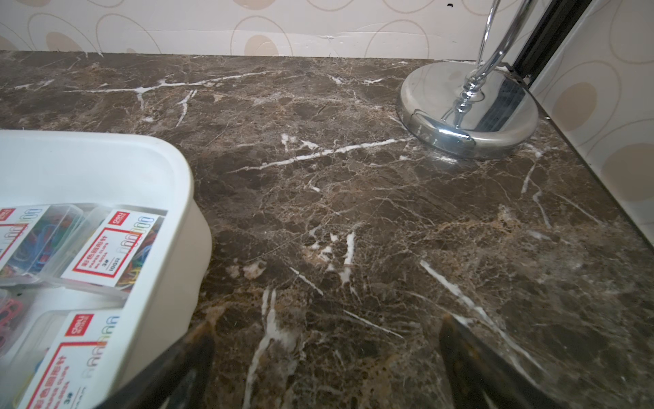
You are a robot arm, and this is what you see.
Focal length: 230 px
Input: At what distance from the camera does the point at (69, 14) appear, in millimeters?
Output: 356
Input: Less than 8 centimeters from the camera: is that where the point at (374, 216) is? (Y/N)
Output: N.
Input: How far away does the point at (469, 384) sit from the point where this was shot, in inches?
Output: 3.2
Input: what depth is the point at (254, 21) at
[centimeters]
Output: 35.3
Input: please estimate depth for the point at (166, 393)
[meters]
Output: 0.071
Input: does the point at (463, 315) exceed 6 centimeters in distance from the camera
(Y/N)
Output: Y.
